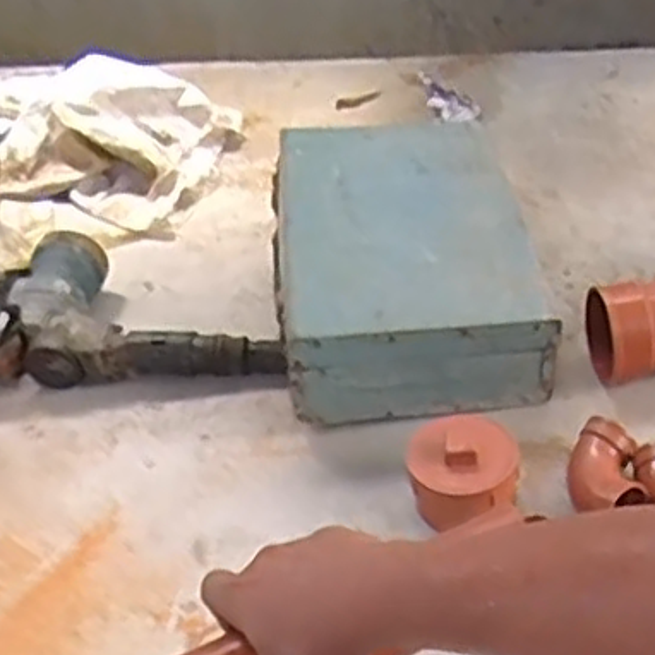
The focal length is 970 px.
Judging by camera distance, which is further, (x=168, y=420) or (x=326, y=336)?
(x=168, y=420)

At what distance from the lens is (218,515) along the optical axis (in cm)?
102.9

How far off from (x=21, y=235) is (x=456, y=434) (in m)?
0.829

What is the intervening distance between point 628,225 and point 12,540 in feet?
2.821

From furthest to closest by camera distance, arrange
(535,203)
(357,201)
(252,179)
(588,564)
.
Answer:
(252,179)
(535,203)
(357,201)
(588,564)

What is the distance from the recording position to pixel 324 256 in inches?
43.73

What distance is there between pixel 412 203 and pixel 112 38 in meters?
1.156

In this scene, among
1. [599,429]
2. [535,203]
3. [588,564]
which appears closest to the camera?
[588,564]

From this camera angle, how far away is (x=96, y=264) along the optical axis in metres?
1.316

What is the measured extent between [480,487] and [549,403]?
19.2cm

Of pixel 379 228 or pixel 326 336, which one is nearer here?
pixel 326 336

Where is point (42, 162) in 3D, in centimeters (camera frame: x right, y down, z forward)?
(-42.8, -24.4, 161.4)

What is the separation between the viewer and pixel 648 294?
1018mm

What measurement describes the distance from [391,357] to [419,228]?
200 millimetres

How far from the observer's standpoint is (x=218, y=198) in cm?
151.4

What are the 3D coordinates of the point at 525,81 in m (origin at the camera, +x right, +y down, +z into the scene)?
(0.324, -0.393, 1.610)

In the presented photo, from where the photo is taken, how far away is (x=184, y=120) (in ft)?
5.363

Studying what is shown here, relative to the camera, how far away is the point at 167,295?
1358 millimetres

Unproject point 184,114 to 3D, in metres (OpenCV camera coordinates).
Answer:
(-0.217, -0.328, 1.639)

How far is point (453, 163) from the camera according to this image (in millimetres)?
1275

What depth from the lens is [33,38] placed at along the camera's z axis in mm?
2175

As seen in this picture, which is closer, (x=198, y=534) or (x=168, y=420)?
(x=198, y=534)

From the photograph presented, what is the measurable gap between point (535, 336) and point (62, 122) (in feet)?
2.863
